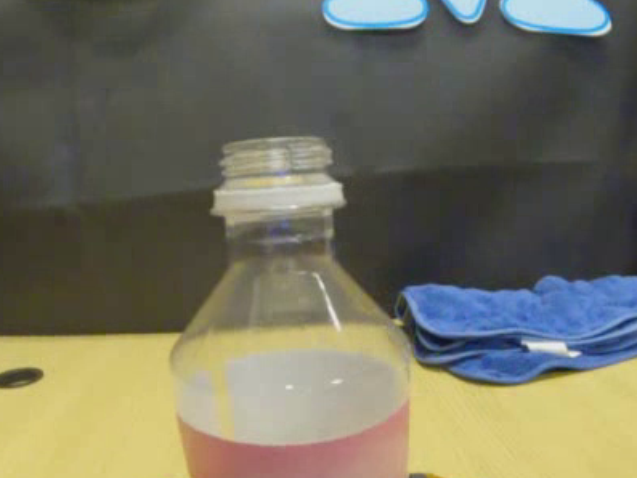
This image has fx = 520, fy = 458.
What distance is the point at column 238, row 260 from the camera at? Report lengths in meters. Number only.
0.11
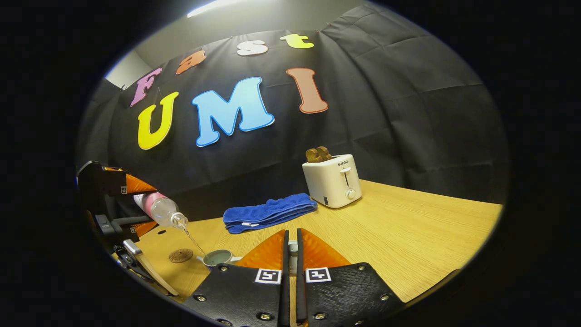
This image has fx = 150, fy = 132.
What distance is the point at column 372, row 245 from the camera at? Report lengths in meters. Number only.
0.19
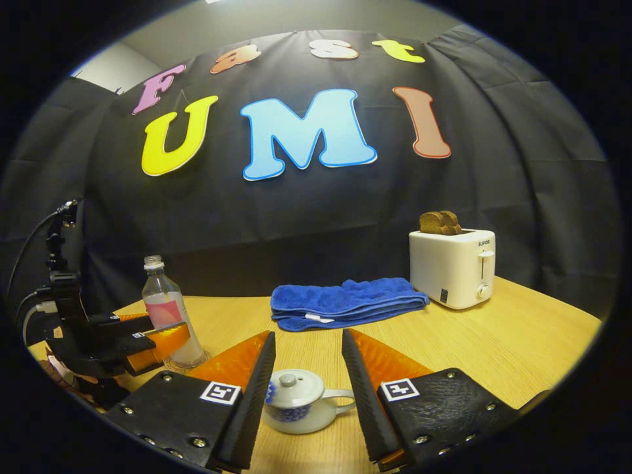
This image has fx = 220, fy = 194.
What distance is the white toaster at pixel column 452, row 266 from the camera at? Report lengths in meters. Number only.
0.34
